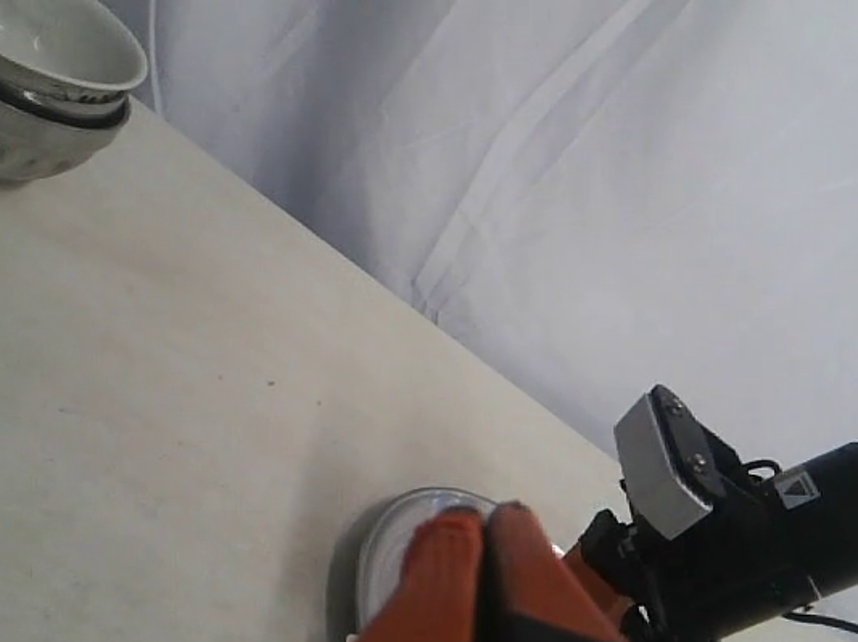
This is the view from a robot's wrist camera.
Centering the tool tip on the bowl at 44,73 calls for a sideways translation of 198 mm to the left.
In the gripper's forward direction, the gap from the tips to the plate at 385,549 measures 269 mm.
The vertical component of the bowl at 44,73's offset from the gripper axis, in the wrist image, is 62 mm up.
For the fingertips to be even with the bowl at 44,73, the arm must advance 285 mm.
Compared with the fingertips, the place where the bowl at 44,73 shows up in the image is higher.
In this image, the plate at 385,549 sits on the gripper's left.
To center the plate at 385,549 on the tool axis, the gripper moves 51 mm to the left and 183 mm down.
